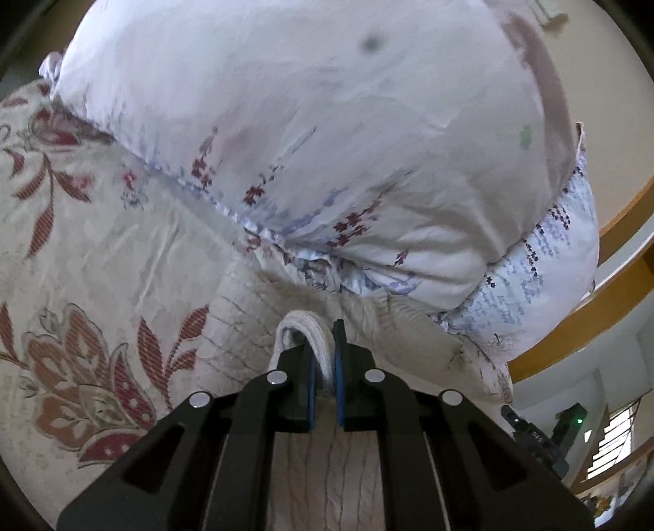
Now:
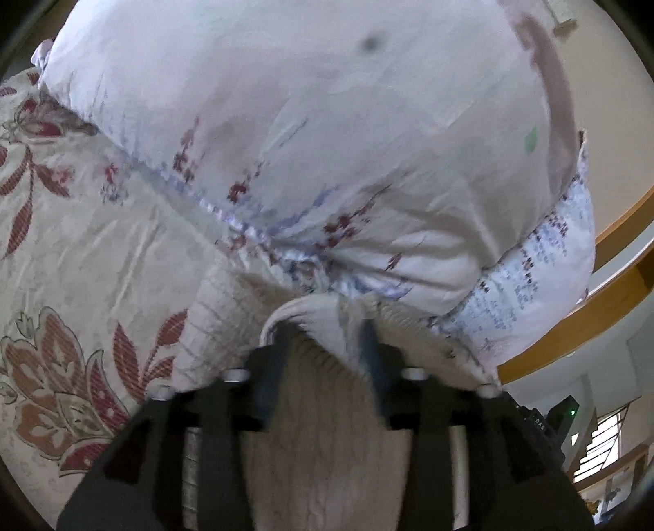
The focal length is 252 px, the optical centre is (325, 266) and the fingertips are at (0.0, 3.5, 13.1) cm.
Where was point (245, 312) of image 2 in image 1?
[264, 303]
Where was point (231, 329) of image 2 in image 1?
[252, 320]
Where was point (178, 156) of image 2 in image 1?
[196, 163]
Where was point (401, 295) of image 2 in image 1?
[409, 290]
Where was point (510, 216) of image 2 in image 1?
[510, 210]
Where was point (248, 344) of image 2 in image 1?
[269, 334]
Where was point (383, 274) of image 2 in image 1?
[391, 270]
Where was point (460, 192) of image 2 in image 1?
[461, 188]
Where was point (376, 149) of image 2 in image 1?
[380, 152]
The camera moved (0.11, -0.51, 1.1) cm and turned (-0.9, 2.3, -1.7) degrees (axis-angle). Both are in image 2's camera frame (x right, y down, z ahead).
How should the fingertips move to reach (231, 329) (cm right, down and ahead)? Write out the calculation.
Same point in image 1: (252, 320)
Lens distortion: too large to triangulate
Estimated depth ≈ 11.3 cm
Right of the camera ≈ -4.5 cm
Down from the camera ≈ 3.0 cm
Offset = (right, down, depth) − fingertips = (-4.5, 3.0, 11.3) − (0.0, 3.5, 13.1) = (-4.5, -0.5, -1.8) cm
If I closed now, would that point be between the fingertips? maybe
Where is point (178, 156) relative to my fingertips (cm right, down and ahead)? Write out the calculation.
Same point in image 1: (196, 163)
Lens distortion: too large to triangulate
Estimated depth ≈ 11.3 cm
Right of the camera ≈ -8.2 cm
Down from the camera ≈ -6.2 cm
Offset = (right, down, depth) − fingertips = (-8.2, -6.2, 11.3) − (0.0, 3.5, 13.1) = (-8.2, -9.7, -1.8) cm
If I closed now, would that point be between the fingertips? no
